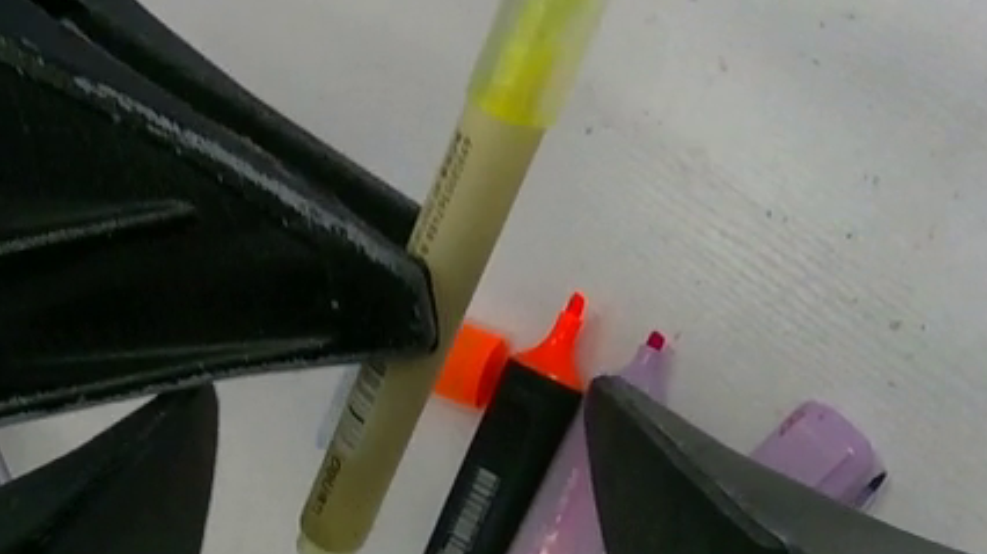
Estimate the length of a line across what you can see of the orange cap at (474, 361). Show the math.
True size ≈ 2.5 cm
Edge pixels: (458, 401), (488, 331)
Size in pixels = √((488 − 458)² + (401 − 331)²) = 76 px
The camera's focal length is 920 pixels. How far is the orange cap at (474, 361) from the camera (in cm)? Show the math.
Depth = focal length × true size ÷ size in pixels = 920 × 2.5 ÷ 76 = 30.3 cm
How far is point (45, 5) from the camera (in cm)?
13.3
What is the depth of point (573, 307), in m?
0.292
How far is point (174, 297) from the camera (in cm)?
12.0
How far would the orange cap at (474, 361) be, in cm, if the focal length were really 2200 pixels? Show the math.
Depth = focal length × true size ÷ size in pixels = 2200 × 2.5 ÷ 76 = 72.4 cm
